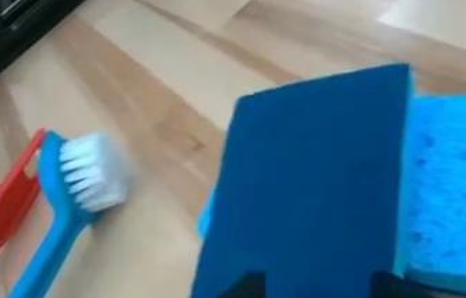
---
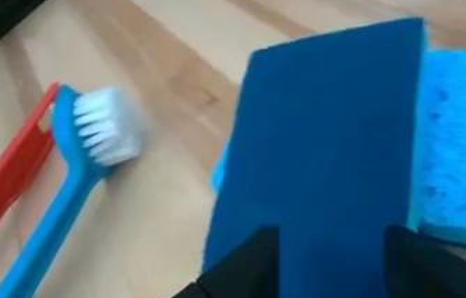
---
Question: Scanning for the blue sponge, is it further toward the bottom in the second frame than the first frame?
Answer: no

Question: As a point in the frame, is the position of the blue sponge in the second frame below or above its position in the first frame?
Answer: above

